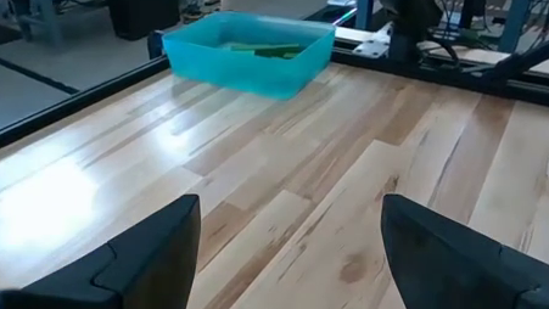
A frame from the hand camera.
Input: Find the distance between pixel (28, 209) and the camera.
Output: 16.3in
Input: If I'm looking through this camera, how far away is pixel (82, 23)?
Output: 154.1in
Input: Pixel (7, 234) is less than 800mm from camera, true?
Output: yes
